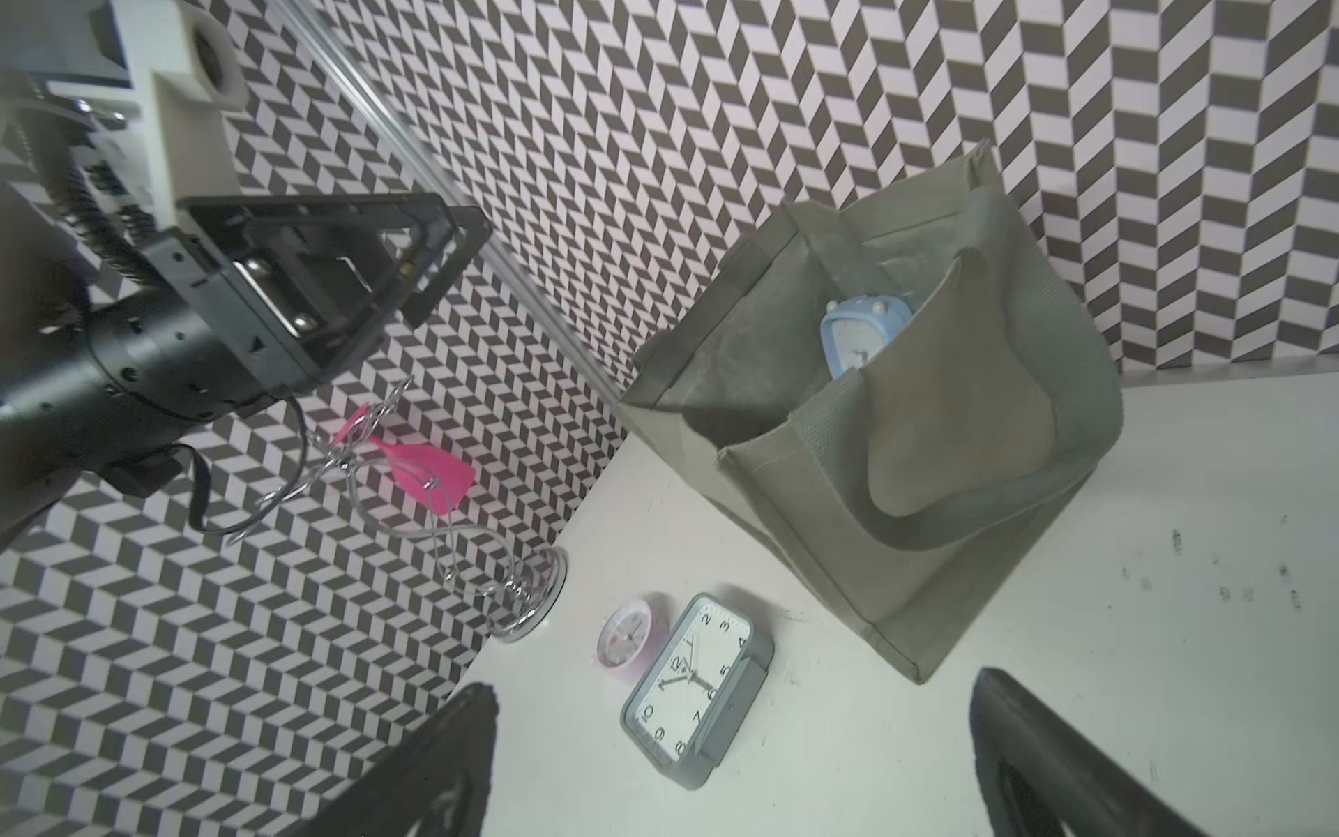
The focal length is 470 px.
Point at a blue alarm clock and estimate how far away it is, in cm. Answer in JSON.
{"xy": [863, 340], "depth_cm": 38.8}
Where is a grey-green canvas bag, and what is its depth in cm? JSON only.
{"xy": [943, 406], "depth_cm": 24.6}
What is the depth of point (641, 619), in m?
0.549
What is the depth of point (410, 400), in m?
0.724
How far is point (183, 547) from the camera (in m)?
0.537
